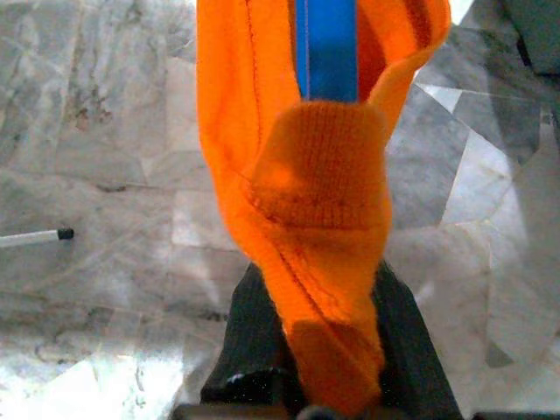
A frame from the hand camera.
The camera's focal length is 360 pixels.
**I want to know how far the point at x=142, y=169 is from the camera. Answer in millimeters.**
Looks like 923 mm.

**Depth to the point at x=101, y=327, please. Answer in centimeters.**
74.2 cm from the camera.

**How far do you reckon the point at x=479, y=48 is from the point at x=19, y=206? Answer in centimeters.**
Somewhere around 139.2 cm.

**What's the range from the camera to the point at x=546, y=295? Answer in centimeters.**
Maybe 77.5 cm.

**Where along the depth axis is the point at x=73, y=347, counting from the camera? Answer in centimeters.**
The camera is 72.5 cm from the point at x=73, y=347.

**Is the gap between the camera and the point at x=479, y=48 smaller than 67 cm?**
No.

